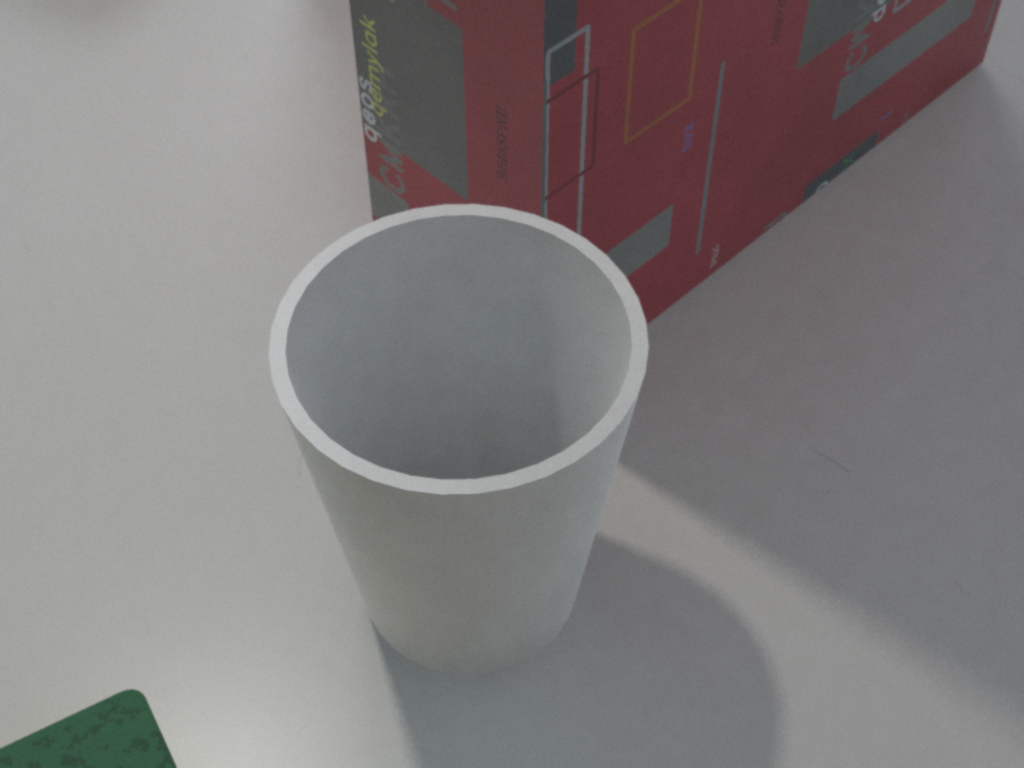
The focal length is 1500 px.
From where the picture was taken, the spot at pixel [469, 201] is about 33 centimetres away.
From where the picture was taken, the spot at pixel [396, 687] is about 32 centimetres away.
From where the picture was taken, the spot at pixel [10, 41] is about 46 centimetres away.
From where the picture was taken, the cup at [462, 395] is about 33 centimetres away.
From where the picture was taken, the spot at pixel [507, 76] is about 29 centimetres away.
